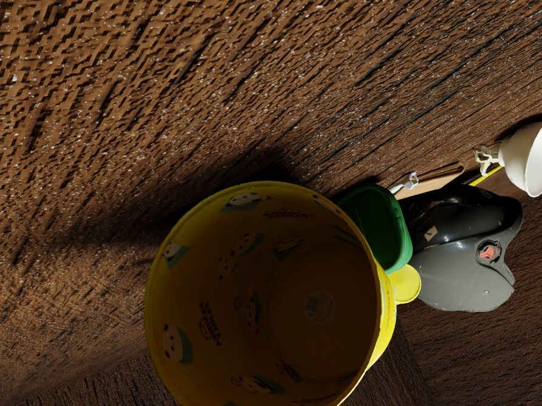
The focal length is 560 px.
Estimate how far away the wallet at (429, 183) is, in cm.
94.1
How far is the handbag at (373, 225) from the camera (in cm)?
78.0
